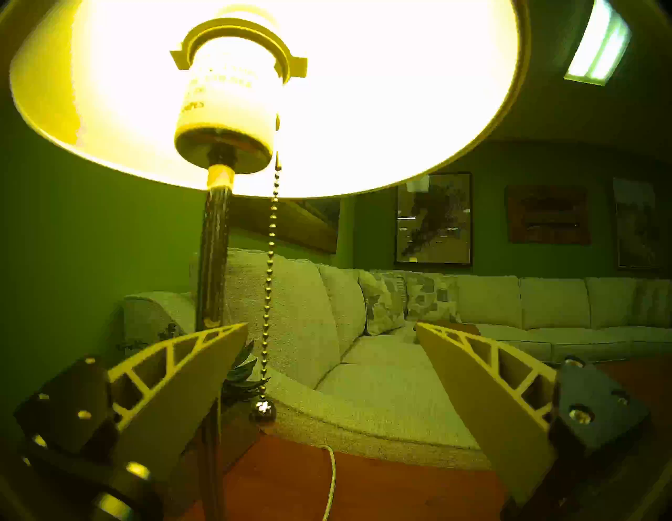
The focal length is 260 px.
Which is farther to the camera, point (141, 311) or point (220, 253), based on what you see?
point (141, 311)

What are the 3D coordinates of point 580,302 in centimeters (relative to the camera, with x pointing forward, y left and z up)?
(186.3, -217.6, -38.6)

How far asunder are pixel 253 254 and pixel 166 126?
0.577 metres

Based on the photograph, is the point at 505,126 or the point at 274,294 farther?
the point at 505,126

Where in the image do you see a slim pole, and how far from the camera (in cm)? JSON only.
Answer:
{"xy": [213, 262], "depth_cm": 10.6}

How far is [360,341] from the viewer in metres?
1.470

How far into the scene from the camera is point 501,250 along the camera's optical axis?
2.378m

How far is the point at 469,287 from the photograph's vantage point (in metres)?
2.162

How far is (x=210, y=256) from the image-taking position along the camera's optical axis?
0.347 feet

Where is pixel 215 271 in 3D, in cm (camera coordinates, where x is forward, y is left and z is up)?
(10.6, 5.0, -0.5)

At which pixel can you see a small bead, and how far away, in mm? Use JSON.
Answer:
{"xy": [262, 411], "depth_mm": 114}

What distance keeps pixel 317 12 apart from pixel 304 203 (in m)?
1.509

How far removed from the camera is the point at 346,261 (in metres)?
2.600

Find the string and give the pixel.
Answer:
(268, 284)

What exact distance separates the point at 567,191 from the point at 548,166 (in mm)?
329

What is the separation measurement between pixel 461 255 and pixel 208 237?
108.47 inches

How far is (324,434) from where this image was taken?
395 millimetres

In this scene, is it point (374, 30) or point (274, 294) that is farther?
point (274, 294)

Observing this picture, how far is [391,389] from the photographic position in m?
0.787

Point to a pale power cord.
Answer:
(332, 480)

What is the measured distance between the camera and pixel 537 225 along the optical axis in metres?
2.273
